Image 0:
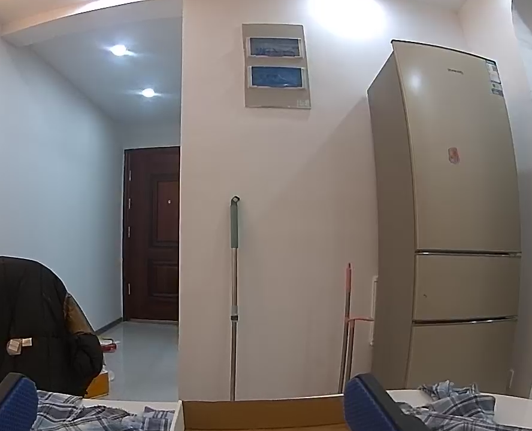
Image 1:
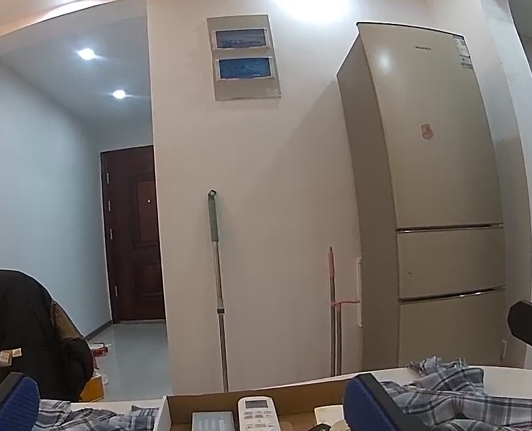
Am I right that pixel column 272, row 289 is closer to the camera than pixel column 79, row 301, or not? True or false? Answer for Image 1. True.
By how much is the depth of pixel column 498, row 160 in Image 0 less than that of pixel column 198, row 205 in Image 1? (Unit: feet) 1.4ft.
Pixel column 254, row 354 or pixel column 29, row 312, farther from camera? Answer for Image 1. Pixel column 254, row 354.
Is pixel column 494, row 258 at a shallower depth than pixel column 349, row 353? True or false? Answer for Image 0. True.
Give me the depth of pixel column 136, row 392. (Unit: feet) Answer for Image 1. Approximately 7.0ft.
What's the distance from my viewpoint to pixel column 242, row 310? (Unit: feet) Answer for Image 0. Approximately 5.5ft.
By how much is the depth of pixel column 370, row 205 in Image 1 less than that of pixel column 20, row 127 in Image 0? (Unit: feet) 2.0ft.
